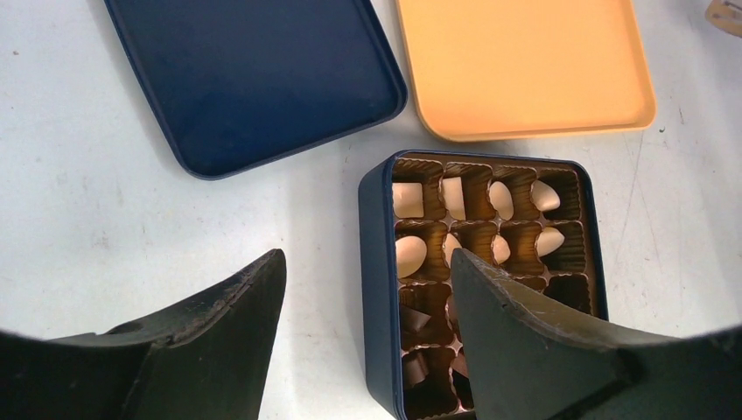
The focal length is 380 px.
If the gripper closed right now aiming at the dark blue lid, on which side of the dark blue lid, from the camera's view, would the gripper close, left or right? right
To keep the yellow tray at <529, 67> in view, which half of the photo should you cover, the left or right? left
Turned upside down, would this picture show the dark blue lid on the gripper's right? yes
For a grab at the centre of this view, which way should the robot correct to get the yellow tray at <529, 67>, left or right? right
